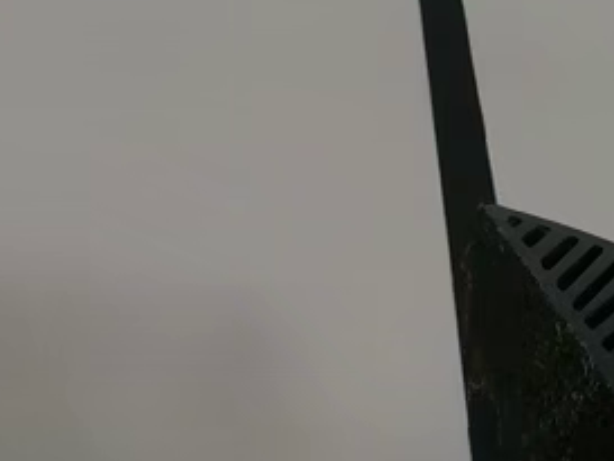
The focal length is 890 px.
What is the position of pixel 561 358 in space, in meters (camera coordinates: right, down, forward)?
(0.027, 0.014, 0.098)

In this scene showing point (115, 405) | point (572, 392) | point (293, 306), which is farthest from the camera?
point (293, 306)

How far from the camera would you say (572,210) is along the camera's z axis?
42.3cm

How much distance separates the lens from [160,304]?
36.5 centimetres

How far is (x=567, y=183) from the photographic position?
0.435m

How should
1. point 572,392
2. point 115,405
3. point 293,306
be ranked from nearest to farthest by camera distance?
point 572,392 → point 115,405 → point 293,306

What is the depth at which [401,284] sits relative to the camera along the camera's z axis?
1.262 feet

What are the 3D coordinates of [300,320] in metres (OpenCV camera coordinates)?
(-0.003, 0.037, 0.367)

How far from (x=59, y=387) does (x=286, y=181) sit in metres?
0.146

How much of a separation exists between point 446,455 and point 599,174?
17.8cm

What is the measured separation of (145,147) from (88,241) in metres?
0.063

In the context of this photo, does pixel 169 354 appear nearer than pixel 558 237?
No

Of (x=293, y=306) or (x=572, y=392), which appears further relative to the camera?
(x=293, y=306)

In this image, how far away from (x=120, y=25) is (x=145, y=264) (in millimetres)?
167

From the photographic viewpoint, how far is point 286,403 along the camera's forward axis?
1.119 ft

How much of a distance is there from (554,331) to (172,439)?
0.248m

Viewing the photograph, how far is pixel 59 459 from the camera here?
1.035ft

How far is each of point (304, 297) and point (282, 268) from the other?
1.8 centimetres

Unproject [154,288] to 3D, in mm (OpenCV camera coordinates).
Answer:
(-65, 25, 370)

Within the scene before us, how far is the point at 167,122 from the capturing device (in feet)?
1.431

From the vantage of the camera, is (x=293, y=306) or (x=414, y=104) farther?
(x=414, y=104)

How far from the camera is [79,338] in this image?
1.148 feet

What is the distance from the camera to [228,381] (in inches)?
13.58
